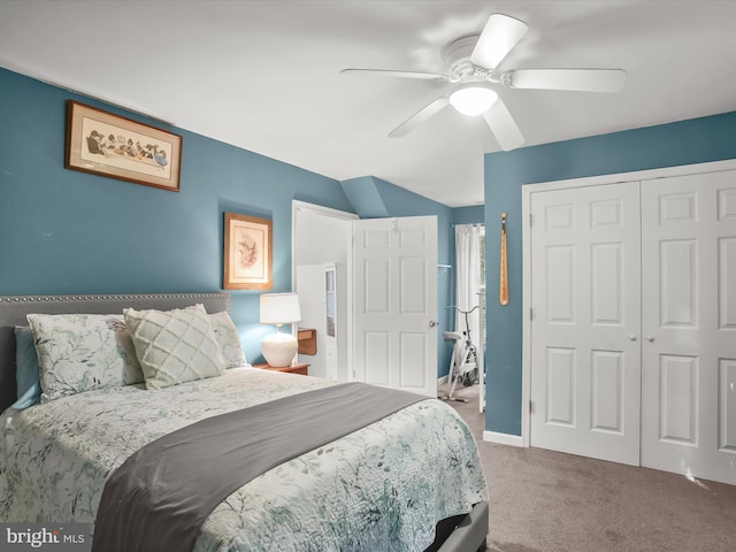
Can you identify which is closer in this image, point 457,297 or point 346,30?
point 346,30

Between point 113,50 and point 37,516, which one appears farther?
point 113,50

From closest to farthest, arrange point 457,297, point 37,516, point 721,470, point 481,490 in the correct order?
point 37,516 < point 481,490 < point 721,470 < point 457,297

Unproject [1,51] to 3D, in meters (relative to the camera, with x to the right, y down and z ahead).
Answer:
(-1.81, -1.11, 2.10)

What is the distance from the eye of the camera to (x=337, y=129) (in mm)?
3068

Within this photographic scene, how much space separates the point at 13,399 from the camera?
2.16 metres

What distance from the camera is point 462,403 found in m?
4.78

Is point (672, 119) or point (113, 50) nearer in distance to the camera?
point (113, 50)

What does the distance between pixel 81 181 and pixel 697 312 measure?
13.3 ft

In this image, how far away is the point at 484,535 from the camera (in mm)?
2080

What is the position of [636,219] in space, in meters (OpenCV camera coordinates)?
(1.95, -0.41, 3.08)

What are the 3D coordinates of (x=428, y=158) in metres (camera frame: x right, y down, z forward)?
(0.54, -1.06, 3.80)

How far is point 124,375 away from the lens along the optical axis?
2.25 meters

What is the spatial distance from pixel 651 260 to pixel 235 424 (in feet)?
9.78

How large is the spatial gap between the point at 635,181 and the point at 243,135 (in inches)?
115

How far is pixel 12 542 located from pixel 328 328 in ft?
12.4

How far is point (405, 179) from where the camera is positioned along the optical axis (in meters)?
4.58

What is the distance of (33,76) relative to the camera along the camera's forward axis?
2320 mm

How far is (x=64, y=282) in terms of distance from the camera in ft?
8.00

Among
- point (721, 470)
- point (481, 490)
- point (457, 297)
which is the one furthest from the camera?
point (457, 297)

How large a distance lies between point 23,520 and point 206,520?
1291mm

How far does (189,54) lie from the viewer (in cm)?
210

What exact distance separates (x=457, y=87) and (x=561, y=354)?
7.39ft
